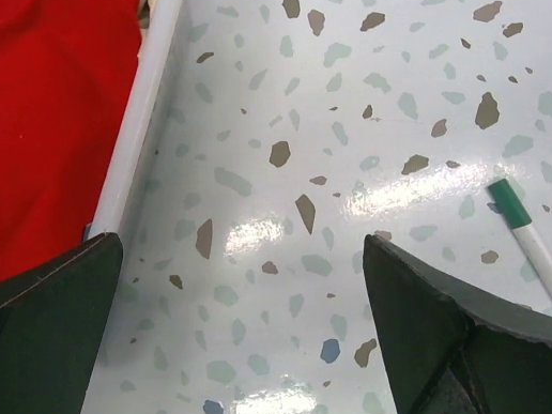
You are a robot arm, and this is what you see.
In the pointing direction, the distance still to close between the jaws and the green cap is three inches.
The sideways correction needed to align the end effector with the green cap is six inches to the right.
